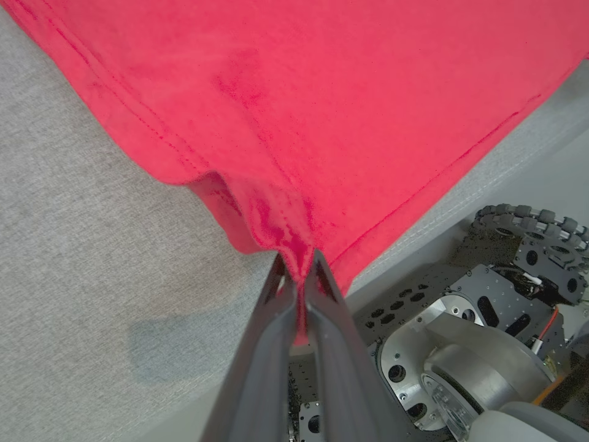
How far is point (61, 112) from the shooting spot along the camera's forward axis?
0.166 m

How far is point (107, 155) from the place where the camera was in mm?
171

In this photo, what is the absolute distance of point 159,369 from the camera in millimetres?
183

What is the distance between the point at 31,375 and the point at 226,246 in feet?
0.431

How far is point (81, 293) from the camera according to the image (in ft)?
0.559

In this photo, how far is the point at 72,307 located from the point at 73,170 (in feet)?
0.250

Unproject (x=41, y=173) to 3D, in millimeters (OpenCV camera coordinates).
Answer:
(-135, -25, 164)

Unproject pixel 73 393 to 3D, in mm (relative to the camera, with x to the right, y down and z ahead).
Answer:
(-130, 102, 173)

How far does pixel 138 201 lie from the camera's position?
0.175 m

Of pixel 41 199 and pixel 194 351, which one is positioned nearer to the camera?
pixel 41 199

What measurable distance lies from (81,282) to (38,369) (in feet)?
0.186

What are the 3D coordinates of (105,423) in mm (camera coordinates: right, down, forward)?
(-115, 123, 177)

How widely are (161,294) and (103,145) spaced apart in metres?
0.090

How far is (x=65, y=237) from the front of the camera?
16.7cm

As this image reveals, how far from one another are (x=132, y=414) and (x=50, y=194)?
13.7 cm

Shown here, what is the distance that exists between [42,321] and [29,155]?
9.1 cm

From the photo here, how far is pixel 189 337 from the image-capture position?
18.6 cm

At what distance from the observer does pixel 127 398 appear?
17.9cm

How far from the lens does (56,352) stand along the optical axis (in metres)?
0.169
